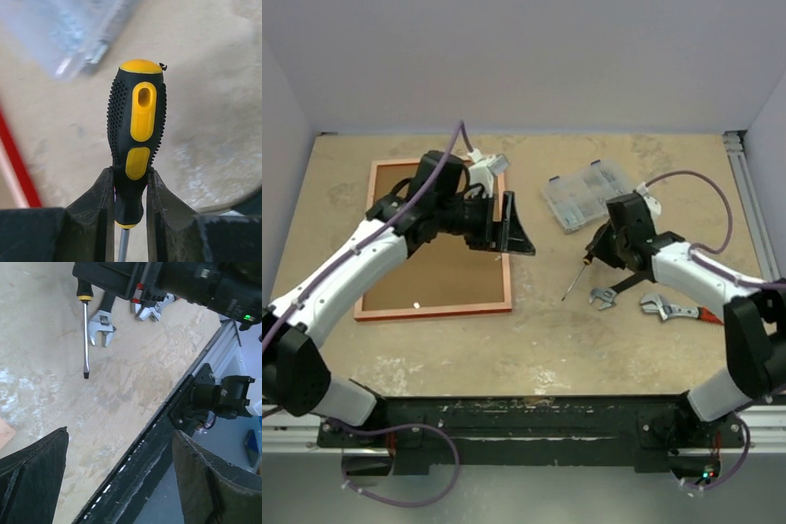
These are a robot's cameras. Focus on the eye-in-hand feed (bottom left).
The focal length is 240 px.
Measured against the claw, the wrench at x=102, y=325 lies left.
